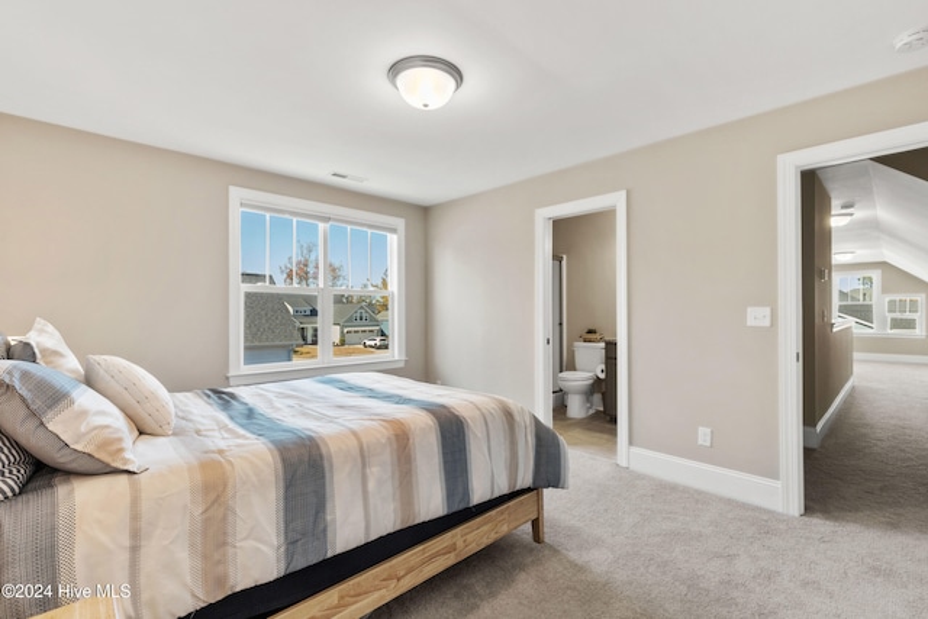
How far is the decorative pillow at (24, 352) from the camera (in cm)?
151.6
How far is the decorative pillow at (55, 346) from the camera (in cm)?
164.9
